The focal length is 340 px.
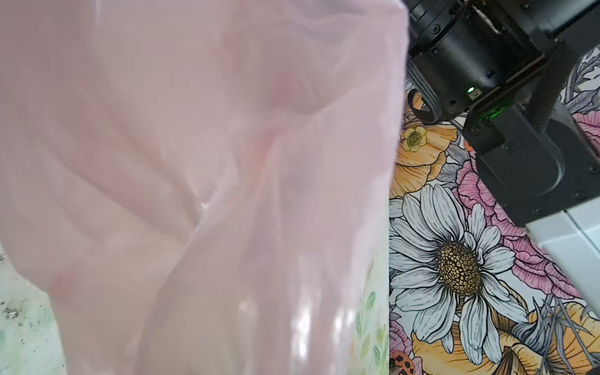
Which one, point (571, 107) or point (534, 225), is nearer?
point (534, 225)

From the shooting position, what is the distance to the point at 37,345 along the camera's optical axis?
8.21 inches

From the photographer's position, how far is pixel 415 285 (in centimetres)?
82.4

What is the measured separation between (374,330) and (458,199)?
0.33 metres

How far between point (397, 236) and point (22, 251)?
78.0 centimetres

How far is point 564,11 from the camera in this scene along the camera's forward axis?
0.627 feet

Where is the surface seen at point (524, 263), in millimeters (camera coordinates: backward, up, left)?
(-724, -136, -438)

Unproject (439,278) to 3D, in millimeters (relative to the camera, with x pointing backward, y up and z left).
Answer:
(-799, -182, -304)

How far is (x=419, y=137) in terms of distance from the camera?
85.8 centimetres

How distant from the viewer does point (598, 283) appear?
0.822 feet

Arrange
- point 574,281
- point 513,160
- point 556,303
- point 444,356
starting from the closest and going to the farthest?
1. point 513,160
2. point 574,281
3. point 556,303
4. point 444,356

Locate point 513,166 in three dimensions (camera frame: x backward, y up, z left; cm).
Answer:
(-23.0, 1.4, -13.6)

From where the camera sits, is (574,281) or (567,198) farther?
(574,281)

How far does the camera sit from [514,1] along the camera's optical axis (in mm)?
199

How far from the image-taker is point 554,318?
0.69 meters

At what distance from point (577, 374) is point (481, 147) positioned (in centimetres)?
65.8

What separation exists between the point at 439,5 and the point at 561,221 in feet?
0.51

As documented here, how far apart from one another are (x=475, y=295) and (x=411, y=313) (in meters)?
0.14

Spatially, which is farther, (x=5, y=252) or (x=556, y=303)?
(x=556, y=303)

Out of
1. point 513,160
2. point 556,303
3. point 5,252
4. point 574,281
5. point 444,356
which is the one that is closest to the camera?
point 5,252

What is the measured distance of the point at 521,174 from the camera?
23.1cm

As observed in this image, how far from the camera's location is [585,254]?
9.66 inches
